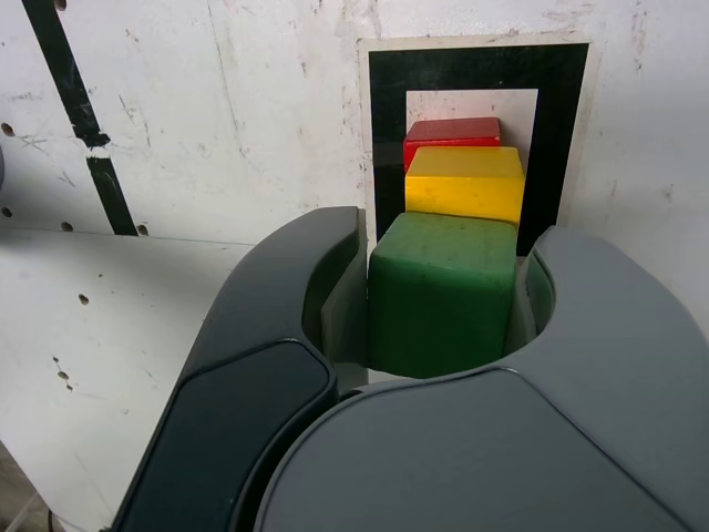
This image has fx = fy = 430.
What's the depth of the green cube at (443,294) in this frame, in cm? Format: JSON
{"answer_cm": 11.0}
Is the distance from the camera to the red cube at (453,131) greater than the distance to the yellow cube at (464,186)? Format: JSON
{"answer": true}
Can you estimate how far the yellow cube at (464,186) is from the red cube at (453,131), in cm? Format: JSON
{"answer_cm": 6.6}
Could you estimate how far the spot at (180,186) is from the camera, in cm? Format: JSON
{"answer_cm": 27.4}
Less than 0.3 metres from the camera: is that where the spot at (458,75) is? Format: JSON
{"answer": true}
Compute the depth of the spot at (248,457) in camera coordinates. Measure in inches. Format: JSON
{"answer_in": 2.4}
